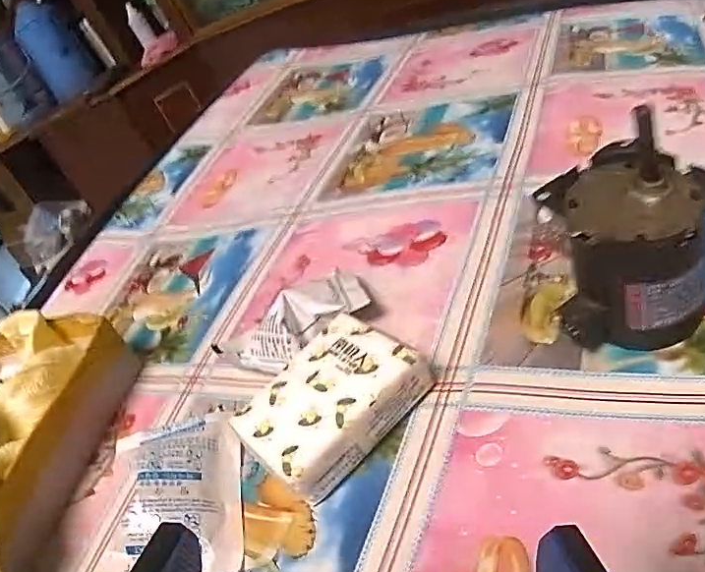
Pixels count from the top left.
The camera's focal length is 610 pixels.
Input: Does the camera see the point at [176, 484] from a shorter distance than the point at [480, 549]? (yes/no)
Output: no
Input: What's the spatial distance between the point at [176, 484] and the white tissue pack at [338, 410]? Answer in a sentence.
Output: They're about 7.9 cm apart.
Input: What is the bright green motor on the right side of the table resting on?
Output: The motor on the right is black, not bright green, and it is resting on a patterned tablecloth.
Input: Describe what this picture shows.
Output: A table with a colourful patterned cloth holds a white packet with a yellow and green print, some crumpled or flat wrappers, a yellow item at the left and a dark motor with a shaft on top, with two dark gripper tips at the bottom edge.
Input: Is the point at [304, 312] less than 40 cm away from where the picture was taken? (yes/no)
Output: yes
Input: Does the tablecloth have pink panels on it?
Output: Yes, several of the tablecloth's panels are pink.
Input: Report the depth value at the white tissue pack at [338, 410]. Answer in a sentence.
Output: It's 22.6 cm away.
